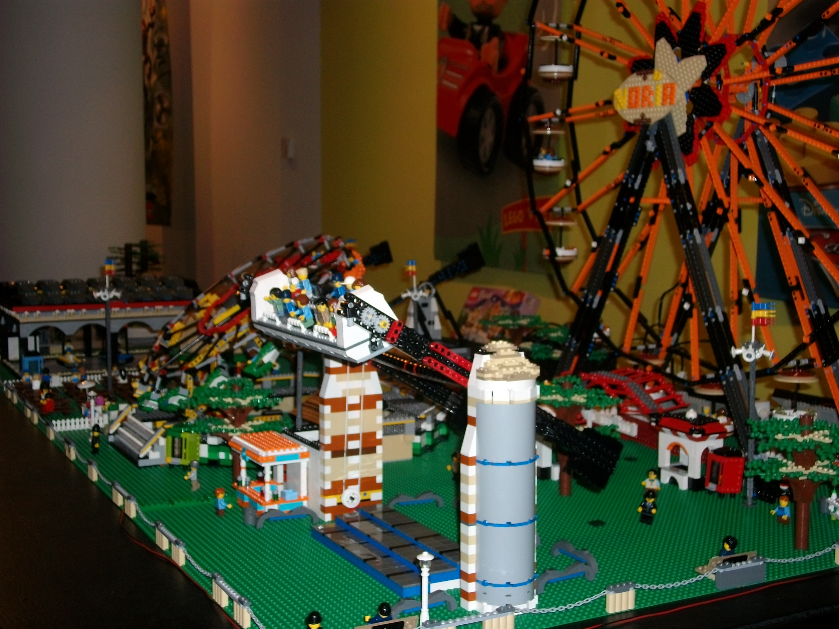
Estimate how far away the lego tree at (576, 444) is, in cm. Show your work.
Endpoints: (579, 378), (579, 481)
Physical span ≈ 14.0 cm
Span in pixels = 481 - 378 = 103 px
Focal length ≈ 1210 px
Depth = focal length · physical span / span in pixels = 1210 · 14.0 / 103 = 164.5 cm
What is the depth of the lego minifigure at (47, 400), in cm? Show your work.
Endpoints: (47, 389), (47, 413)
Physical span ≈ 4.5 cm
Span in pixels = 413 - 389 = 24 px
Depth = focal length · physical span / span in pixels = 1210 · 4.5 / 24 = 226.9 cm
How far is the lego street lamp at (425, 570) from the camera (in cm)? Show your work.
Endpoints: (426, 551), (420, 624)
Physical span ≈ 6.9 cm
Span in pixels = √((426 - 420)² + (624 - 551)²) = 73 px
Depth = focal length · physical span / span in pixels = 1210 · 6.9 / 73 = 114.4 cm
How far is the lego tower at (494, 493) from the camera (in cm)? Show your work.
Endpoints: (498, 340), (493, 610)
Physical span ≈ 27.1 cm
Span in pixels = √((498 - 493)² + (610 - 340)²) = 270 px
Depth = focal length · physical span / span in pixels = 1210 · 27.1 / 270 = 121.4 cm
